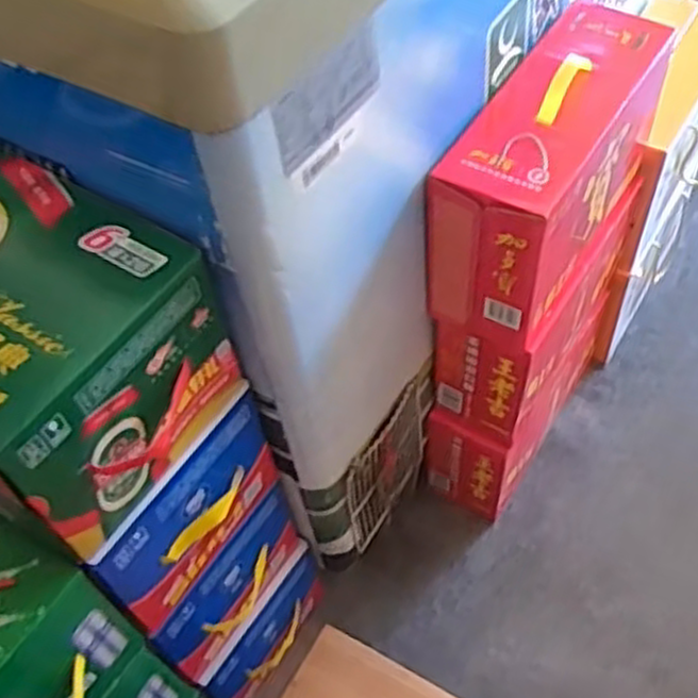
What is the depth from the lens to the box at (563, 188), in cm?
90.0
